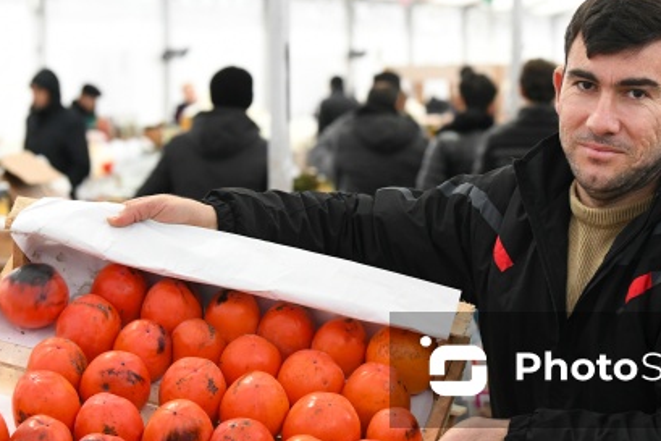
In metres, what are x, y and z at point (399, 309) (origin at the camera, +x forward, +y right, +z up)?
(2.16, 0.12, -0.16)

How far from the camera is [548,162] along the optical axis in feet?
7.07

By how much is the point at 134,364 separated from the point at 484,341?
620mm

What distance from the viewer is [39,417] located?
6.74 feet

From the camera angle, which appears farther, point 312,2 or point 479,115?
point 312,2

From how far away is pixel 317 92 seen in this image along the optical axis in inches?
746

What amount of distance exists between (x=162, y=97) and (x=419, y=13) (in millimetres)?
7971

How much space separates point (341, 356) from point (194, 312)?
1.00 feet

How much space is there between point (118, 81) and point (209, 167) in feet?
31.7

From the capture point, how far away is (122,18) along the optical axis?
14.7 metres

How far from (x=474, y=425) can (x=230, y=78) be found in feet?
12.5

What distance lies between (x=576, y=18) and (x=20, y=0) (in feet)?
39.1

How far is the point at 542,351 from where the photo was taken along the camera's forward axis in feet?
6.65

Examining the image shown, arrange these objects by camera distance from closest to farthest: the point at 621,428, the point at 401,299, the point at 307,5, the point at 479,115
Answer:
1. the point at 621,428
2. the point at 401,299
3. the point at 479,115
4. the point at 307,5

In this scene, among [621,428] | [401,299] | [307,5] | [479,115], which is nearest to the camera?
[621,428]

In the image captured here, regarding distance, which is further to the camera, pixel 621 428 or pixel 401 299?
pixel 401 299

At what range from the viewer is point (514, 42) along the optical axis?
289 inches

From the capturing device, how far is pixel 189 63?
1612cm

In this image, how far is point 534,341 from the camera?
2.04 meters

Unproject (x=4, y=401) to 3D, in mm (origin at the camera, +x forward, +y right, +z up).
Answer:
(2231, -591, -328)

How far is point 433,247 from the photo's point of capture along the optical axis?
7.64ft

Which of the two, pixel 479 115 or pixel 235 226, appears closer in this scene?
pixel 235 226

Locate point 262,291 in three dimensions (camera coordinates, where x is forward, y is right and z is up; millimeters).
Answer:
(2230, -123, -129)
